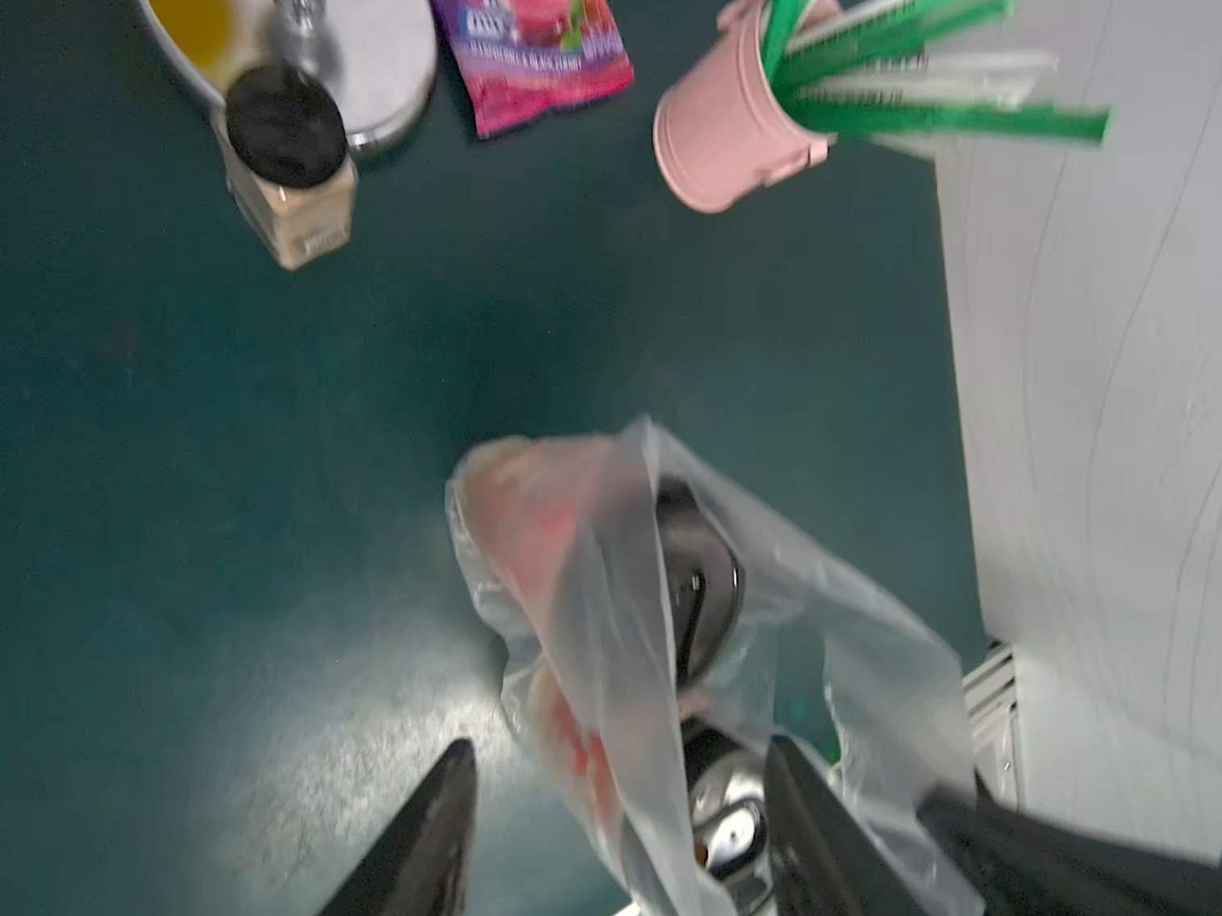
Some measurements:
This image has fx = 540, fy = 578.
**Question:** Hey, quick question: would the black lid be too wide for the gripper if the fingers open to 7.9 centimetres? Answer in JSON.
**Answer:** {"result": false}

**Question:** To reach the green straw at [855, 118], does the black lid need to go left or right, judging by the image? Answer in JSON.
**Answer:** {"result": "right"}

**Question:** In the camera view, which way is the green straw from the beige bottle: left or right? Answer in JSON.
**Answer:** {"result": "right"}

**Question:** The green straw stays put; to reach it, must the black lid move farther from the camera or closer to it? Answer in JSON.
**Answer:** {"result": "farther"}

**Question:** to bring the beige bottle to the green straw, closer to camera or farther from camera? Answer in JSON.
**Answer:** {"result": "farther"}

